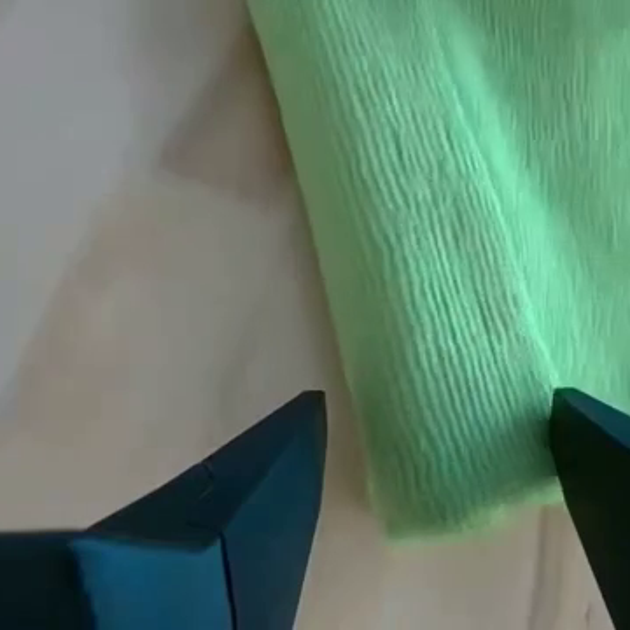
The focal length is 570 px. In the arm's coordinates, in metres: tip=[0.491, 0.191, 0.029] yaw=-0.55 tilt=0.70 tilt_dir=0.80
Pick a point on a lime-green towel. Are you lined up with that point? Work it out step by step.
Lime-green towel: pixel (585, 230)
Spot straight below the gripper: (439, 417)
Error right in the image: about 0.047 m
Error up in the image: about 0.055 m
Image right, in the arm's axes = (cos(yaw), sin(yaw)) = (cos(-0.55), sin(-0.55)) = (0.853, -0.523)
Image up, in the arm's axes = (-sin(yaw), cos(yaw)) = (0.523, 0.853)
Move = error right * image right + error up * image up = 0.047 * (0.853, -0.523) + 0.055 * (0.523, 0.853) = (0.069, 0.022) m
Target = tip + move = (0.491, 0.191) + (0.069, 0.022) = (0.560, 0.213) m
Length of the move = sqrt(0.069^2 + 0.022^2) = 0.072 m
Lined up (within 0.02 m)? 0.072 >= 0.02, so no
